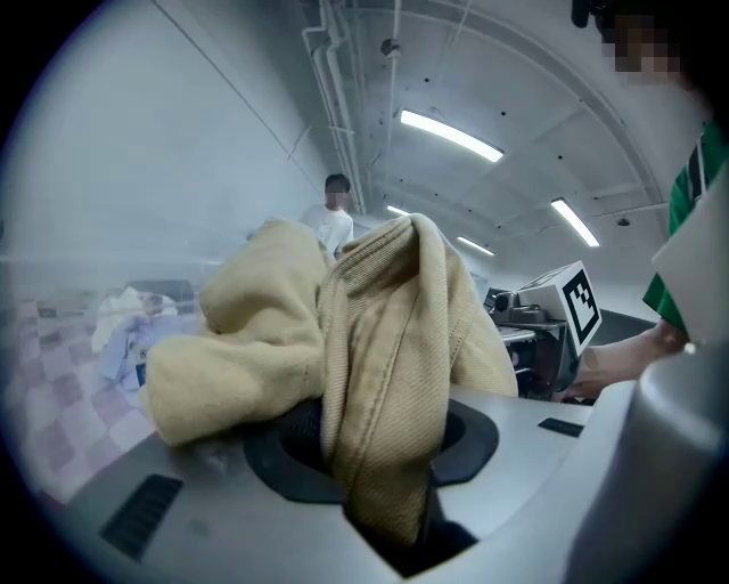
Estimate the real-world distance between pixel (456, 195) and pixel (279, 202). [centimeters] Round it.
408 centimeters
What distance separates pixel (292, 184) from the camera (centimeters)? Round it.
215 centimeters
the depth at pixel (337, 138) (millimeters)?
1985 millimeters
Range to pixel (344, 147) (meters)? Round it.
2.22 meters
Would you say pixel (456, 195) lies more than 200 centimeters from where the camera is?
Yes
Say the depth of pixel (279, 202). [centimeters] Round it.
208 centimeters
